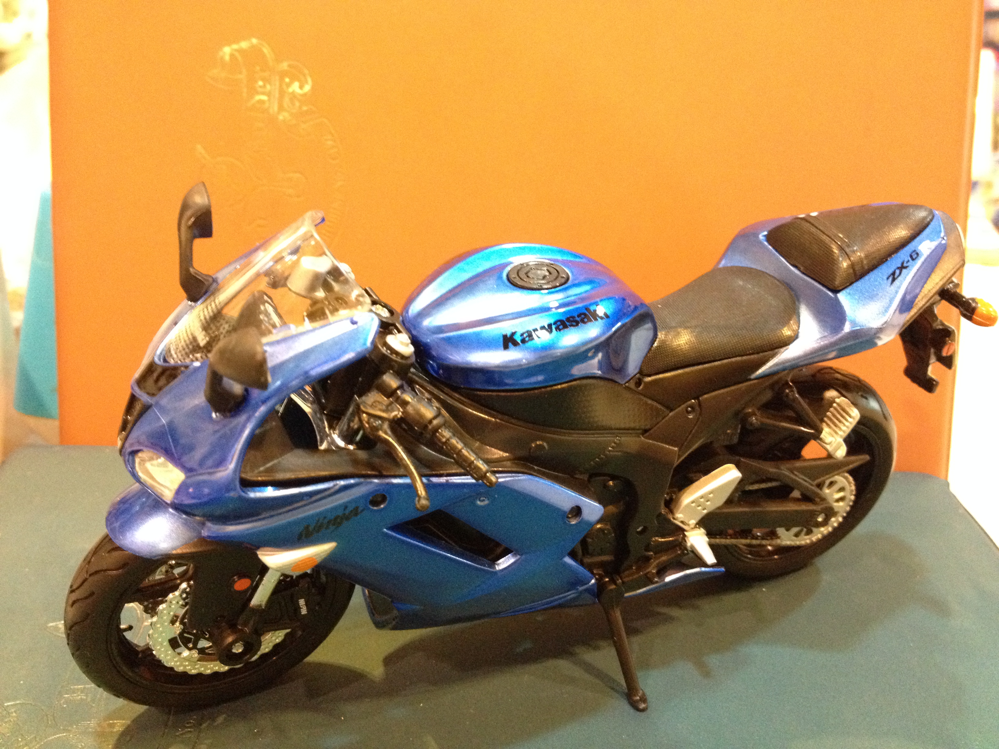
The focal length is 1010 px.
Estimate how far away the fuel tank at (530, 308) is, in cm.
17.0
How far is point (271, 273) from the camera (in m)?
0.14
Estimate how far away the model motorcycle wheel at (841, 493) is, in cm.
21.5
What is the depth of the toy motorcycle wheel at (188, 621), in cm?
17.6
